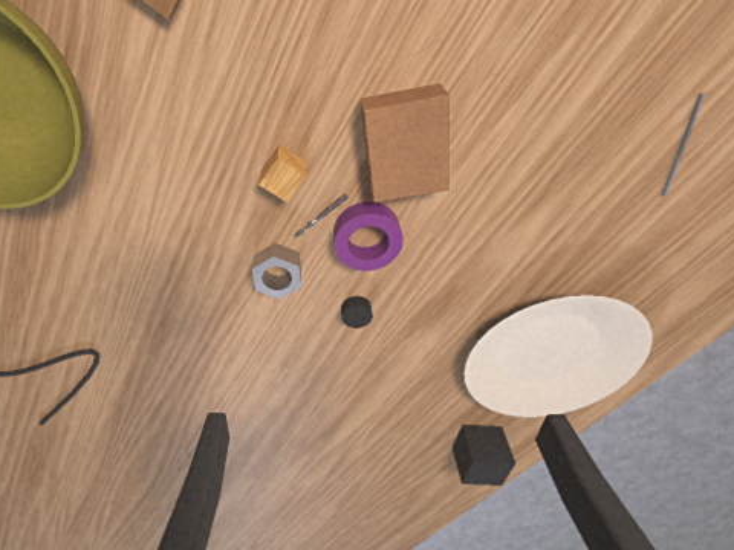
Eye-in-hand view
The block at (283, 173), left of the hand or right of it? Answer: left
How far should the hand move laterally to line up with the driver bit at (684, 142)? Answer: right 24.2 centimeters
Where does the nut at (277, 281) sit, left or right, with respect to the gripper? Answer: left
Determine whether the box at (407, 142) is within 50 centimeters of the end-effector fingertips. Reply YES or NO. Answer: YES
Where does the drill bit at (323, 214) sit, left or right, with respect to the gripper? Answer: left
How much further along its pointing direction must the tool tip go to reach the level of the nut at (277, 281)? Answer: 23.8 centimeters
